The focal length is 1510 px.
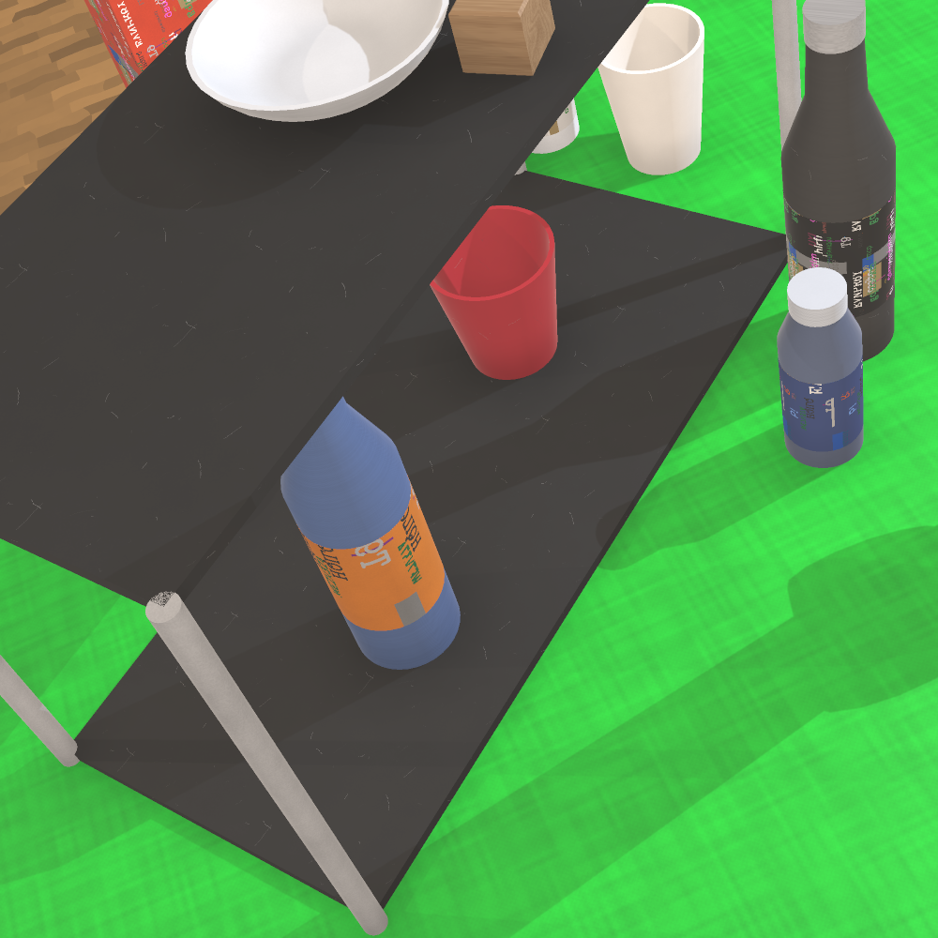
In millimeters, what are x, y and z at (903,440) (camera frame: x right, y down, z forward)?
(246, -16, 856)

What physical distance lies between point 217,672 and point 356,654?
286 millimetres

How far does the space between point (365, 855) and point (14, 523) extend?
0.940ft

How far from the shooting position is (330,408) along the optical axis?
57.5cm

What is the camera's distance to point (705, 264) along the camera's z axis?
96.3 centimetres

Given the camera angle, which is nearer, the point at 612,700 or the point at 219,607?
the point at 612,700

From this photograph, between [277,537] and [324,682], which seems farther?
[277,537]

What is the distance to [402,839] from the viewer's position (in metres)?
0.76

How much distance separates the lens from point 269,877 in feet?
2.53

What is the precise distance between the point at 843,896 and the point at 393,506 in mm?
279

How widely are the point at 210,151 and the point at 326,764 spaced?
323mm

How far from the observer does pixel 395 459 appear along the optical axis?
729 millimetres

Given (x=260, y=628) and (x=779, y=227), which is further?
(x=779, y=227)

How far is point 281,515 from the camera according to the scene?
0.91 meters

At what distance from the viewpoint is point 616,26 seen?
2.211 feet

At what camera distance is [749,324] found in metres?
0.93

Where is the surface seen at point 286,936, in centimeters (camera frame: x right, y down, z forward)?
(-9.0, 23.2, 75.0)
